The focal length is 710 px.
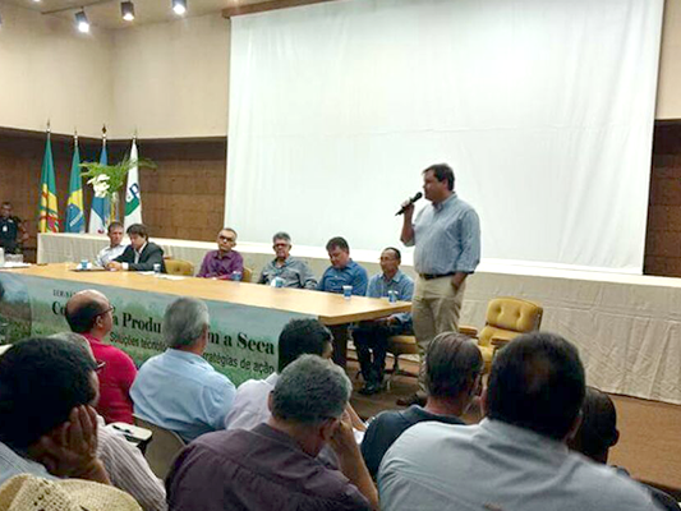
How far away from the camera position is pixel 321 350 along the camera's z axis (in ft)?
8.25

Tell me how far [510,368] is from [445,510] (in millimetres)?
301

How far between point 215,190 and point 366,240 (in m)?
2.99

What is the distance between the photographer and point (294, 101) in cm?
849

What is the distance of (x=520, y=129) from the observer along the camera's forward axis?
23.1 feet

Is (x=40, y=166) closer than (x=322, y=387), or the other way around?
(x=322, y=387)

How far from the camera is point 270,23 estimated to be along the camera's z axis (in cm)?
860

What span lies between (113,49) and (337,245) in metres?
6.56

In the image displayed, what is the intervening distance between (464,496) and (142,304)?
4.00 metres

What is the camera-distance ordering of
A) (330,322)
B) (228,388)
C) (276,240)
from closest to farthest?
1. (228,388)
2. (330,322)
3. (276,240)

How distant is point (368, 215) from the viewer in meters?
7.97

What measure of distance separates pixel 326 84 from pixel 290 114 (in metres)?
0.60

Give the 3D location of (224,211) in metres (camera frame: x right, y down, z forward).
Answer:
(-1.64, -0.62, 9.90)

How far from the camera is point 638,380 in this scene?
534 cm

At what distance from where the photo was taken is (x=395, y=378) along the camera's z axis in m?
5.72

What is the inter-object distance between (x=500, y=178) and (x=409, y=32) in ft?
6.19

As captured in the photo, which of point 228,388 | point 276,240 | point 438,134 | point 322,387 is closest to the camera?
point 322,387

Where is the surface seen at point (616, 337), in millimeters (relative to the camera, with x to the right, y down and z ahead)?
(2050, 614, 5400)

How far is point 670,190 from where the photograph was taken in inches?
271

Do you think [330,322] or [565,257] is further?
[565,257]

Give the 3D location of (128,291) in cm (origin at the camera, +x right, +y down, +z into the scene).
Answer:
(-154, 26, 506)

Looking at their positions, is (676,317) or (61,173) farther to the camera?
(61,173)

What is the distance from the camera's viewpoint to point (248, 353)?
450 cm
